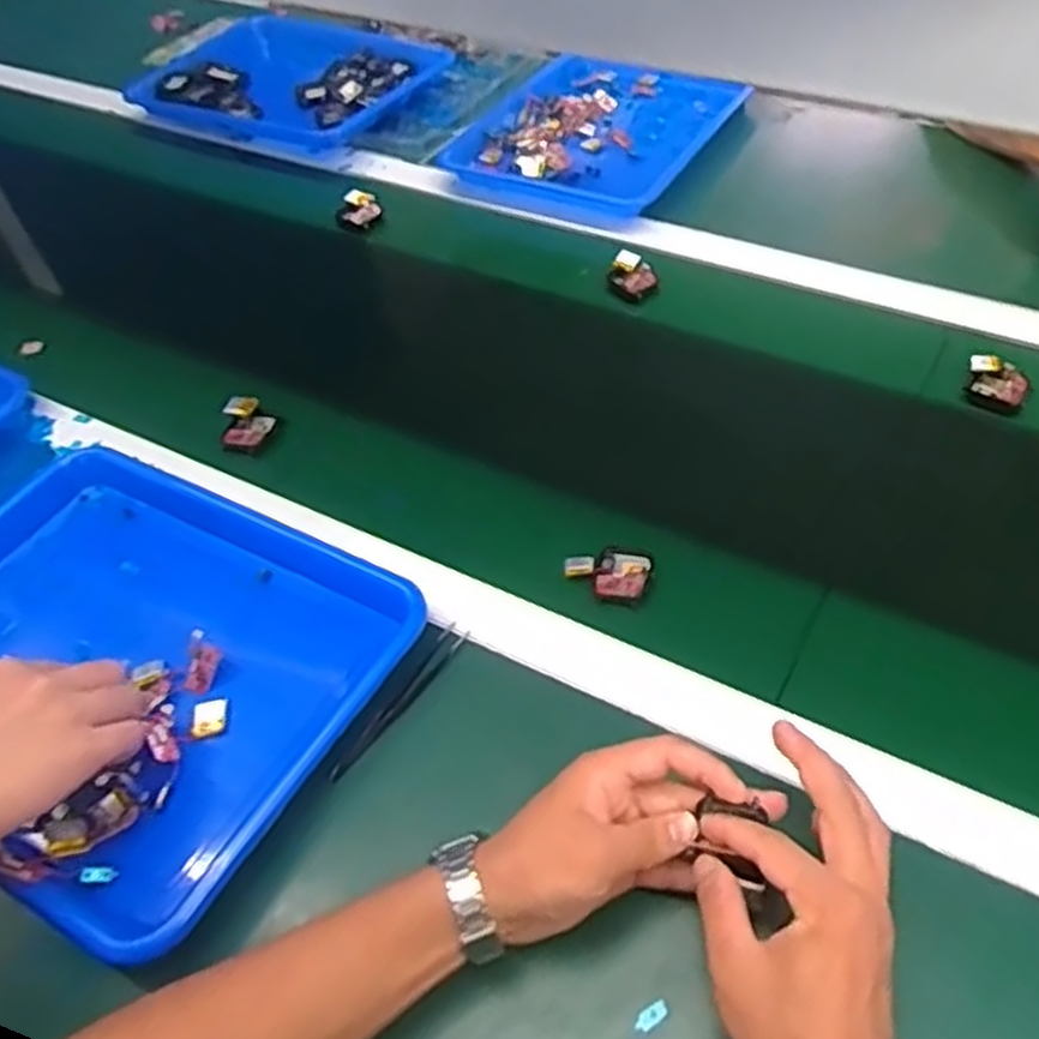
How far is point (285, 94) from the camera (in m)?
1.083
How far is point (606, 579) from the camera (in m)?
0.612
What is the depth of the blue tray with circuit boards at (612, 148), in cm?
100.9
